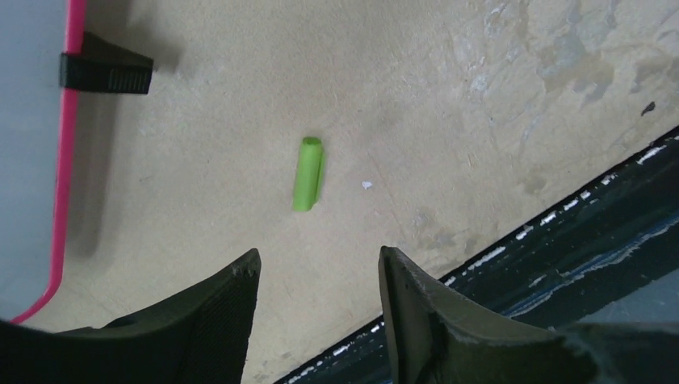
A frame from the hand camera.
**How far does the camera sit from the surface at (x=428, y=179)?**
The depth is 8.2 inches.

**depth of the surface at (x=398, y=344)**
Around 4.6 inches.

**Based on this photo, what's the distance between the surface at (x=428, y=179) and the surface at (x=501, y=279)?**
roughly 4.2 inches

